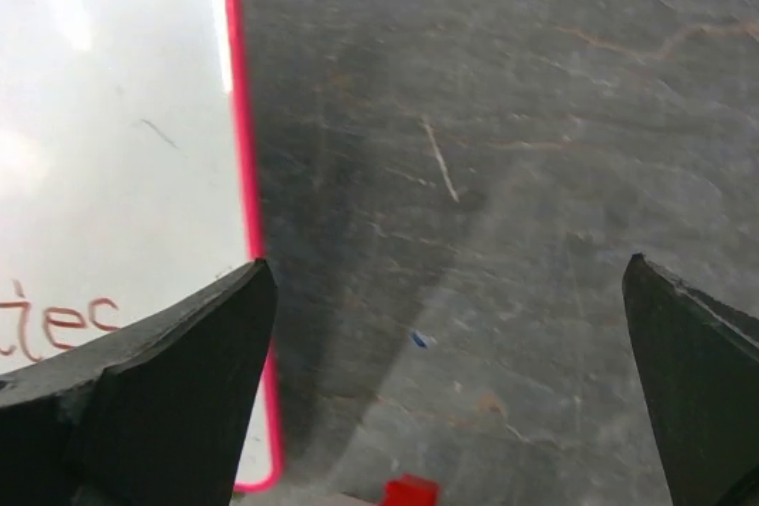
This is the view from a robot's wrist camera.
<question>Is the board at (57, 154) positioned to the left or right of the gripper in this frame?</question>
<answer>left</answer>
<question>If the end effector travels 260 mm straight along where it's pointed, does it stop short of the board at (57, 154)? Write 1 for yes and 0 for no.</question>
<answer>0</answer>
